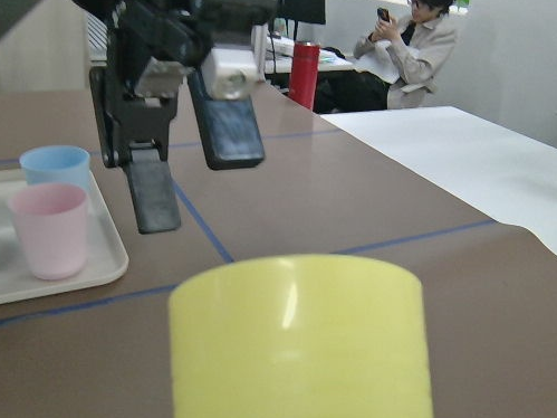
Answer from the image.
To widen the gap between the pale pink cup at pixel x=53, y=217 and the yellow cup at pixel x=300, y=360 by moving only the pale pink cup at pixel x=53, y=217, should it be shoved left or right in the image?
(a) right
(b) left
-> (b)
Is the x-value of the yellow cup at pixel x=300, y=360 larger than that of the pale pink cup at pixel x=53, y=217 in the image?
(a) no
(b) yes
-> (b)
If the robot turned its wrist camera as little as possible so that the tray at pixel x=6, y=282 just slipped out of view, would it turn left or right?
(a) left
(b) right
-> (b)
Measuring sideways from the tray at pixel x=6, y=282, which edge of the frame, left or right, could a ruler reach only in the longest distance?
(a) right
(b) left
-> (a)
